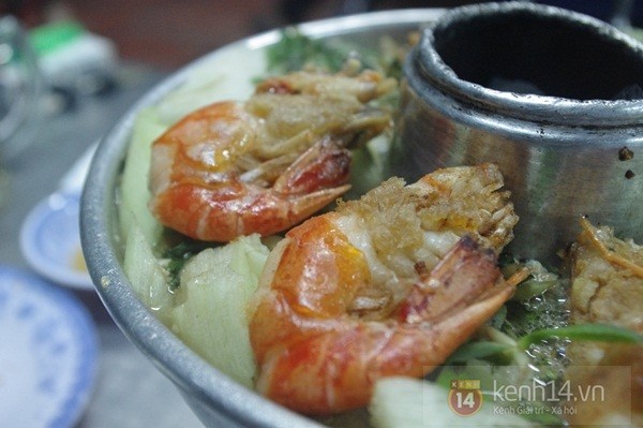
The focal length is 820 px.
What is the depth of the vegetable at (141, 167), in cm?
27.8
